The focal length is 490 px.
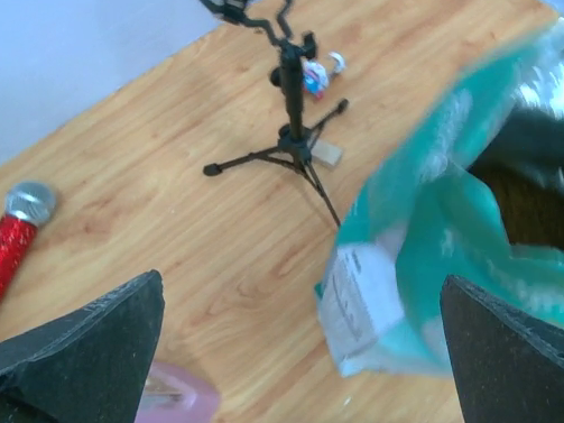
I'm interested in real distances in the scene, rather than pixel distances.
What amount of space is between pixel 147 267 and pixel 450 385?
34.5 cm

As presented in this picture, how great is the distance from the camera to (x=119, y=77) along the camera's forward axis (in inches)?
25.91

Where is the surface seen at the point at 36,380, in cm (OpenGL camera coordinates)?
(-3.9, -2.7, -7.8)

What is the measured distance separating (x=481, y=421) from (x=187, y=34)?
666mm

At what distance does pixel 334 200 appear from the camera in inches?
22.36

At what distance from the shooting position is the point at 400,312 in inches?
11.46

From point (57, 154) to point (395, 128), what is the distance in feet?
1.400

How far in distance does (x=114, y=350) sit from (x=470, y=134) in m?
0.134

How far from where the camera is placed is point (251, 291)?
0.528 meters

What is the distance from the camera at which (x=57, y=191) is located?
0.603 m

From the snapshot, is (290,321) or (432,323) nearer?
(432,323)

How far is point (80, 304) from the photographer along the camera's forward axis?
0.537 metres

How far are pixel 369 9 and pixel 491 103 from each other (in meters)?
0.590

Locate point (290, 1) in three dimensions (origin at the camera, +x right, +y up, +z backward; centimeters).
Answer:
(0.8, 17.6, -41.2)

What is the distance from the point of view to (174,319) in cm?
52.1

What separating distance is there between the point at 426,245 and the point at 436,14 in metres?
0.575

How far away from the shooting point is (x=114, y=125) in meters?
0.641

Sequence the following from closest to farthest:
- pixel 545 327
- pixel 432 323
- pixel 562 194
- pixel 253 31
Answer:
pixel 545 327 → pixel 432 323 → pixel 562 194 → pixel 253 31

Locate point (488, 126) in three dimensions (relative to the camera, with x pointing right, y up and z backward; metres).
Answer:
(0.072, 0.030, -0.165)

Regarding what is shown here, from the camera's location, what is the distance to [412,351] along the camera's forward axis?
30.2 centimetres

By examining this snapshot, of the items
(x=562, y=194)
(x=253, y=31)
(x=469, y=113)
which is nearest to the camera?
(x=469, y=113)

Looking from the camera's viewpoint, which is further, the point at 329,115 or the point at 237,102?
the point at 237,102

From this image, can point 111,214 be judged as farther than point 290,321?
Yes
